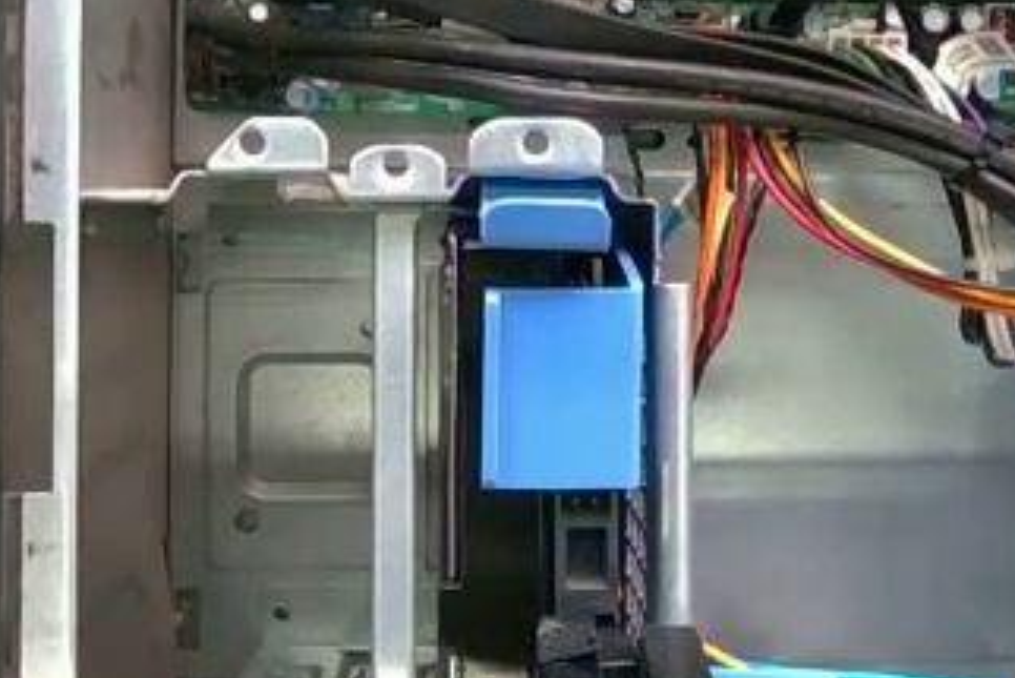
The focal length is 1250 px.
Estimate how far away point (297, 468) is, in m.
0.309
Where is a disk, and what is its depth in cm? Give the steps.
Position in the image: (562, 389)
Opposite edges: (562, 285), (562, 490)
Span in pixels = 490 - 285 = 205 px
Actual span ≈ 2.6 cm
Depth = focal length · actual span / span in pixels = 1250 · 2.6 / 205 = 15.9 cm
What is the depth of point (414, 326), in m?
0.165
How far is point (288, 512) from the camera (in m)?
0.308
